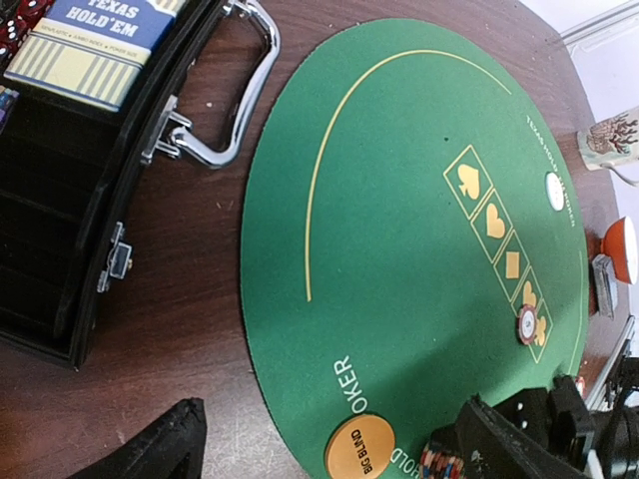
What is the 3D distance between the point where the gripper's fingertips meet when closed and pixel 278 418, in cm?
7.9

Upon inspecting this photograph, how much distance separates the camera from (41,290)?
0.347 ft

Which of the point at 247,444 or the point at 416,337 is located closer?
the point at 247,444

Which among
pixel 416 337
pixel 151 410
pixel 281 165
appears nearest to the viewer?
pixel 151 410

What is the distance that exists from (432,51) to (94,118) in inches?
10.73

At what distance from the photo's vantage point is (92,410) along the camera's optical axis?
0.116m

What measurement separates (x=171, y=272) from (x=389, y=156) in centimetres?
15.2

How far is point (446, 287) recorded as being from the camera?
227mm

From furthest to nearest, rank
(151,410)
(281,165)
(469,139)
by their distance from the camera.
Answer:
(469,139) → (281,165) → (151,410)

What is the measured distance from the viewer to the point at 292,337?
0.167 m

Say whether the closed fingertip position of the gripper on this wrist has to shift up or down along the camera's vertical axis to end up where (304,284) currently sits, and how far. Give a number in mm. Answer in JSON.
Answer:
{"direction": "up", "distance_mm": 33}

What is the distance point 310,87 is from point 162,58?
0.099 m

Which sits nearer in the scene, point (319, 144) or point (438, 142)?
point (319, 144)

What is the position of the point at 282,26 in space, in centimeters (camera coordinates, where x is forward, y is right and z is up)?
(18.7, -3.1, 14.7)

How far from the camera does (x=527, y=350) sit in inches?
11.05

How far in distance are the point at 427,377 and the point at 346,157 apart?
0.505 feet

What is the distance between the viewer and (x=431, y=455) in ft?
0.608

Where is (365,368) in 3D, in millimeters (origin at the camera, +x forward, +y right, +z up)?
(187, 22, -70)

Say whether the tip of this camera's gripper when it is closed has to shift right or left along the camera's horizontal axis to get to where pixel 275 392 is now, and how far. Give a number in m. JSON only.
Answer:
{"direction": "left", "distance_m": 0.028}

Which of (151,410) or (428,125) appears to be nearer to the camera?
(151,410)

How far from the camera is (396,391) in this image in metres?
0.196

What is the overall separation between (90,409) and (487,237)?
294 mm

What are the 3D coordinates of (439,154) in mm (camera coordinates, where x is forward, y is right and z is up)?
(240, 84, 72)

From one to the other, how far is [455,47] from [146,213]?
0.315 m

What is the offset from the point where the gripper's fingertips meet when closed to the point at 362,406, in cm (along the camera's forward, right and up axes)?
(9.0, 1.9, -4.1)

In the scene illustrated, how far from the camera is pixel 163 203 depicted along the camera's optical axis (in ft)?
0.474

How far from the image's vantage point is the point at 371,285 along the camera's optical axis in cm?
19.5
